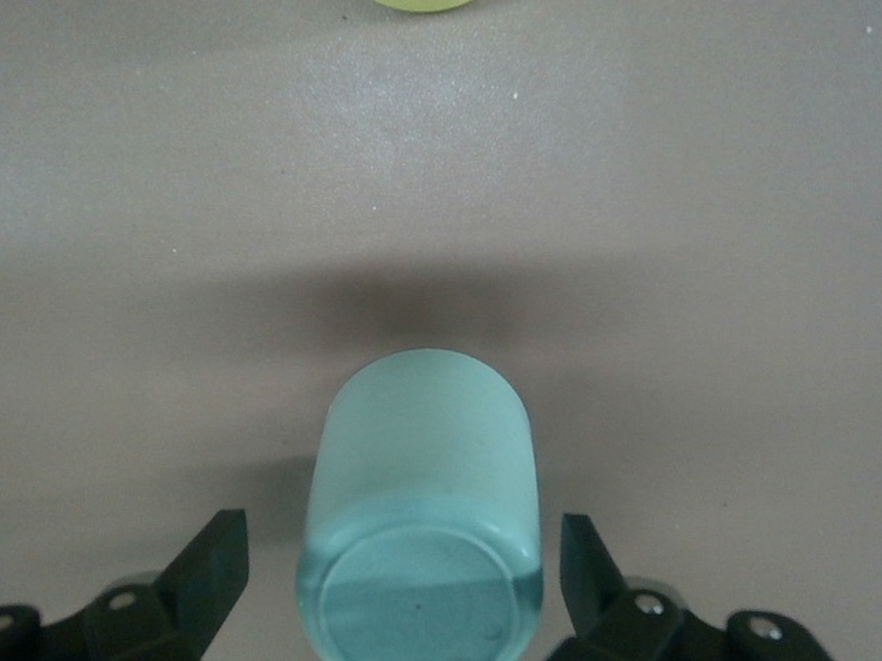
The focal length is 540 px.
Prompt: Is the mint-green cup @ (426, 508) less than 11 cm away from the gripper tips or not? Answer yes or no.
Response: yes

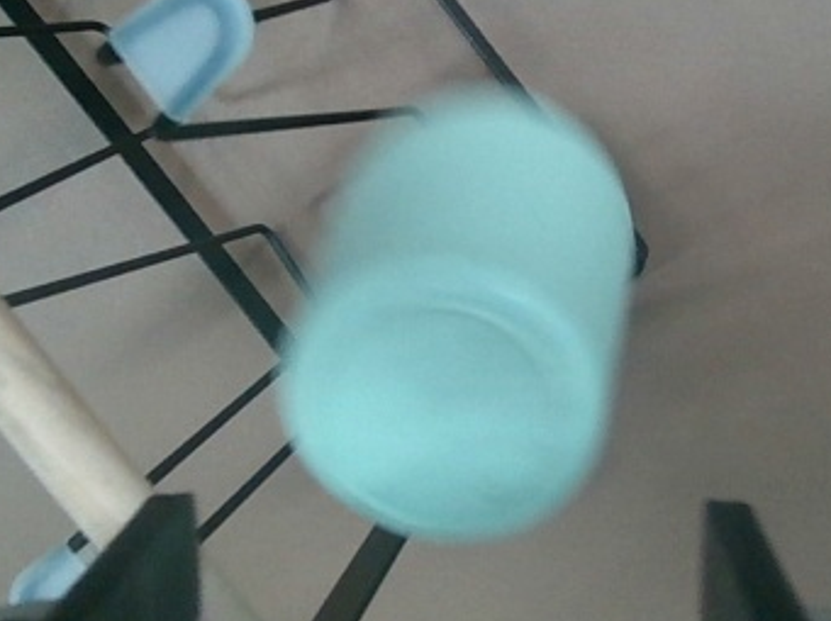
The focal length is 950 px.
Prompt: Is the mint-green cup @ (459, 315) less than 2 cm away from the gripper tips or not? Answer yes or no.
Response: no

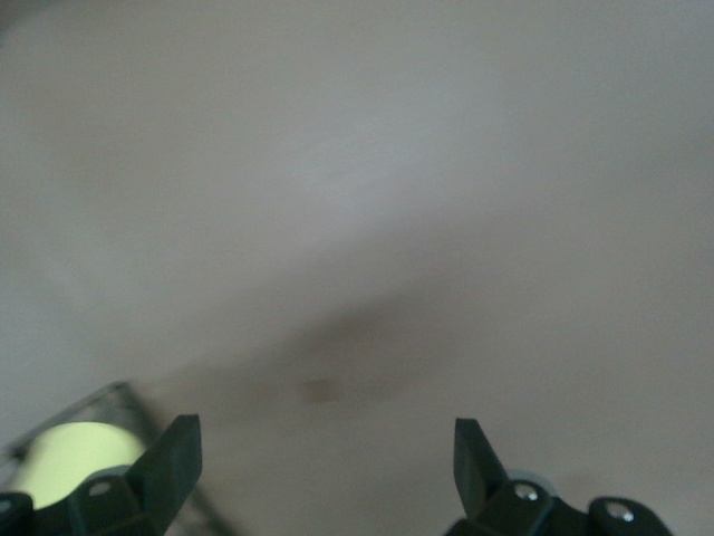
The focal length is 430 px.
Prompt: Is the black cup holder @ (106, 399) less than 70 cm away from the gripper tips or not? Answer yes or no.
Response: yes

